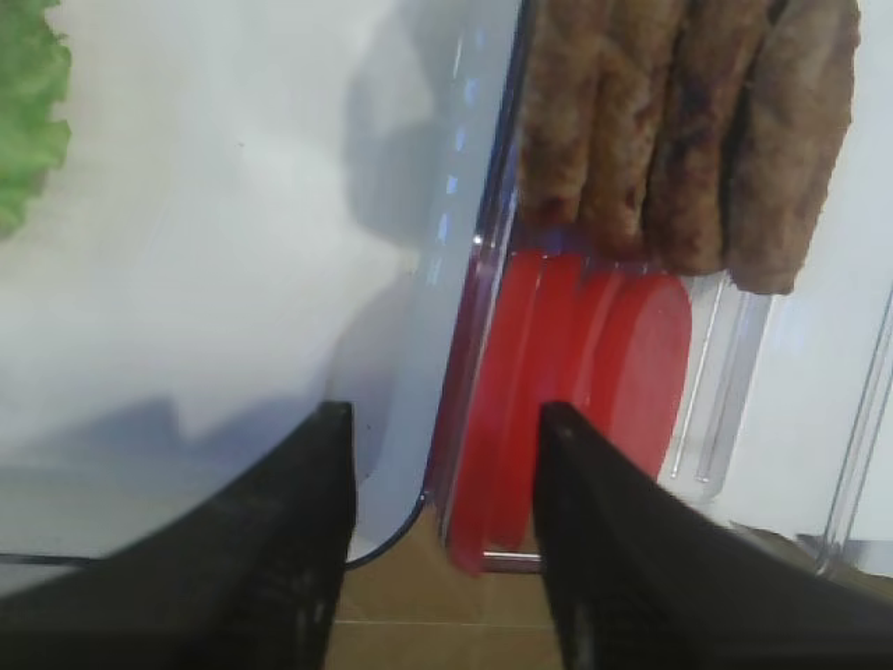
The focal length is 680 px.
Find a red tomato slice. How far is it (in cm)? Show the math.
Pixel: (512, 314)
Endpoints: (460, 566), (522, 253)
Apparent span = √((522 − 460)² + (566 − 253)²) = 319 px
Real span ≈ 7.7 cm
Depth = focal length × real span / apparent span = 680 × 7.7 / 319 = 16.4 cm
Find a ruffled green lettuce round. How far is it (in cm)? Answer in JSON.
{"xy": [35, 59], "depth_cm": 15.6}
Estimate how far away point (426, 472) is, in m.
0.191
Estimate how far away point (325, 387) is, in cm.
20.8
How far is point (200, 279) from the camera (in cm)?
19.3
